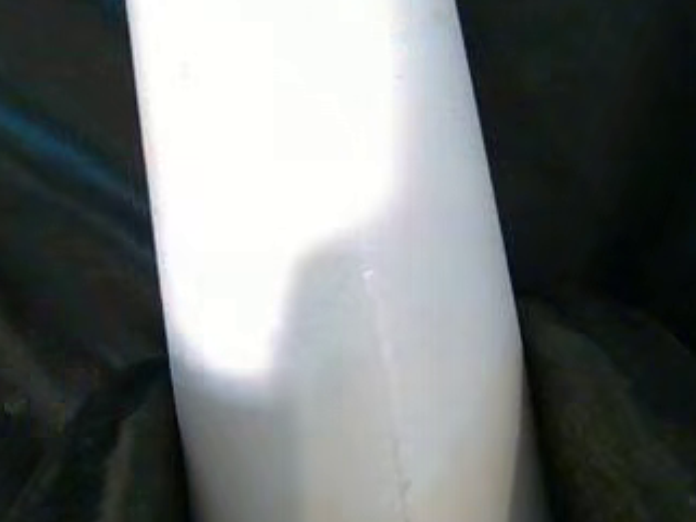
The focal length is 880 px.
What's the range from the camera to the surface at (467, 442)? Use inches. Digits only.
3.0

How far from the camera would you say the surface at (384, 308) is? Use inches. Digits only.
3.0

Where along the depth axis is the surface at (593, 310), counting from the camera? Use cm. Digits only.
8.4

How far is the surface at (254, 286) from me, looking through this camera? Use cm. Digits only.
7.7

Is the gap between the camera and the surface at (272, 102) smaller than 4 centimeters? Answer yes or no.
No

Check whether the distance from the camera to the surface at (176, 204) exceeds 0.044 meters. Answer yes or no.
Yes

